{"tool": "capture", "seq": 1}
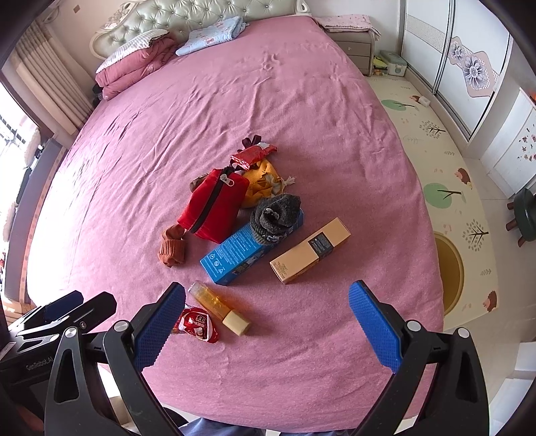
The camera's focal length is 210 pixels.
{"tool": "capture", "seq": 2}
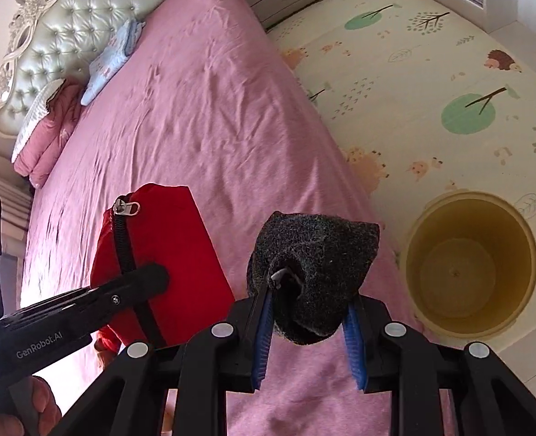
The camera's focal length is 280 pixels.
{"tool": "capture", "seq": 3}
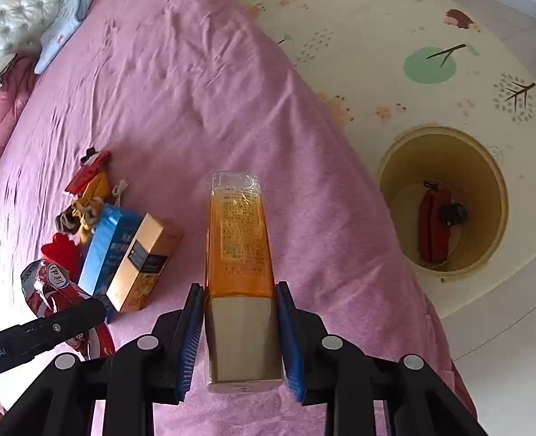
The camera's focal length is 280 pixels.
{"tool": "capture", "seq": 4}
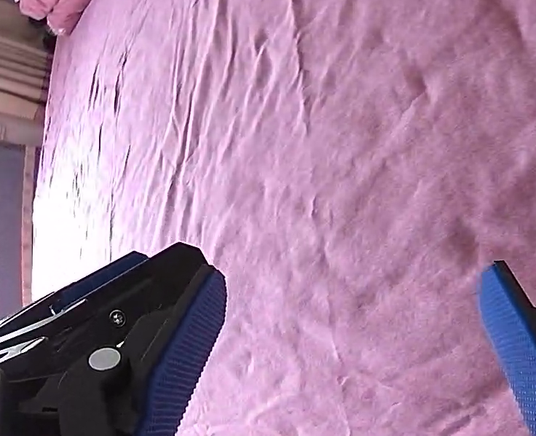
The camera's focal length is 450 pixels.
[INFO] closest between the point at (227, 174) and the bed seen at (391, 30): the bed seen at (391, 30)
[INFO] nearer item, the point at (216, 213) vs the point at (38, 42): the point at (216, 213)
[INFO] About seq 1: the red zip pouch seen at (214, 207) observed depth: 292 mm
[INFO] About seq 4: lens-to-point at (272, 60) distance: 569 mm
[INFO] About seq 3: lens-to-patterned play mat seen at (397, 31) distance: 778 mm
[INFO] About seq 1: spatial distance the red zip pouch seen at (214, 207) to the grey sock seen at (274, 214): 91 mm
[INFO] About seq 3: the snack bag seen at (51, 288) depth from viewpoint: 145 mm
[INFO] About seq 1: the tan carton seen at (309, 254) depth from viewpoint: 291 mm
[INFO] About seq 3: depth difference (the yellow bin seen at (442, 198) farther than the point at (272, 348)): 535 mm
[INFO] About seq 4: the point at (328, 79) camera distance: 484 mm
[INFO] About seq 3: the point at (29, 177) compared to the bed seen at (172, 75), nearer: the bed seen at (172, 75)
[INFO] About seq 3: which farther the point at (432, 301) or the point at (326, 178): the point at (432, 301)
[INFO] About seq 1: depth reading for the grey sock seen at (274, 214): 263 mm
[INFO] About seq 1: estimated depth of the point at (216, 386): 262 mm
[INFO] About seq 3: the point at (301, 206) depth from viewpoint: 268 mm
